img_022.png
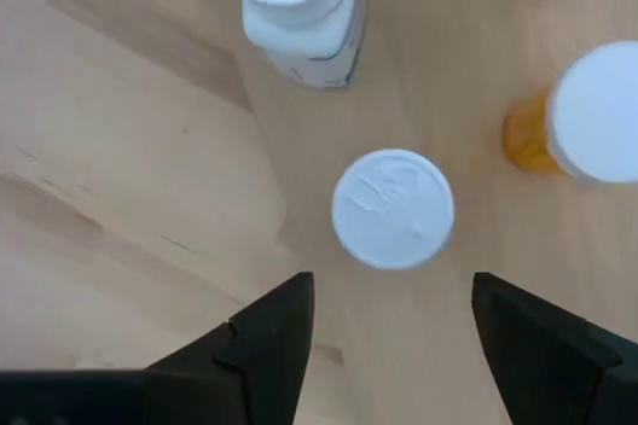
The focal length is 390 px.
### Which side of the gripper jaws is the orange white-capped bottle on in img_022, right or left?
right

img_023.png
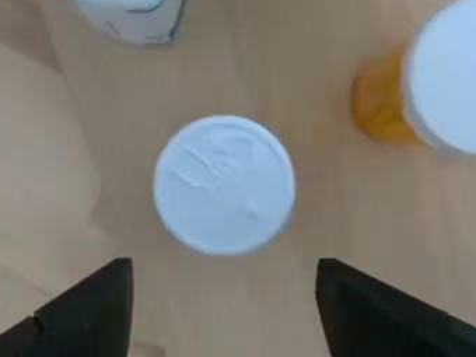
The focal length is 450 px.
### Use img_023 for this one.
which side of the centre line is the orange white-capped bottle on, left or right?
right

